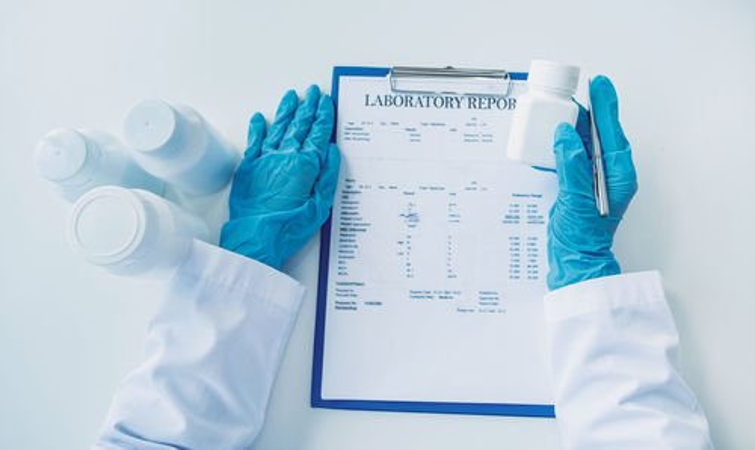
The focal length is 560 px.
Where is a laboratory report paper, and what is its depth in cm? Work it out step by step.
Pixel: (434, 254)
Opposite edges: (422, 94), (443, 402)
Size in pixels = sqrt((443 - 422)^2 + (402 - 94)^2) = 309 px
Actual size: about 28.7 cm
Distance from the camera = focal length * actual size / size in pixels = 560 * 28.7 / 309 = 52.0 cm
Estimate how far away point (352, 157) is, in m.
0.547
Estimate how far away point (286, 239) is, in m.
0.512
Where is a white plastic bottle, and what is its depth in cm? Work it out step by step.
Pixel: (132, 231)
Opposite edges: (68, 222), (209, 240)
Size in pixels = sqrt((209 - 68)^2 + (240 - 222)^2) = 142 px
Actual size: about 10.5 cm
Distance from the camera = focal length * actual size / size in pixels = 560 * 10.5 / 142 = 41.4 cm
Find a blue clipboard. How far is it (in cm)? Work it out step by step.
Pixel: (322, 317)
Opposite edges: (334, 70), (416, 411)
Size in pixels = sqrt((416 - 334)^2 + (411 - 70)^2) = 351 px
Actual size: about 31.1 cm
Distance from the camera = focal length * actual size / size in pixels = 560 * 31.1 / 351 = 49.6 cm
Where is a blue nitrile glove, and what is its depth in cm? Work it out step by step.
Pixel: (579, 198)
Opposite edges: (576, 281), (606, 77)
Size in pixels = sqrt((606 - 576)^2 + (281 - 77)^2) = 206 px
Actual size: about 18.0 cm
Distance from the camera = focal length * actual size / size in pixels = 560 * 18.0 / 206 = 48.9 cm
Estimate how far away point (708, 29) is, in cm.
55.7
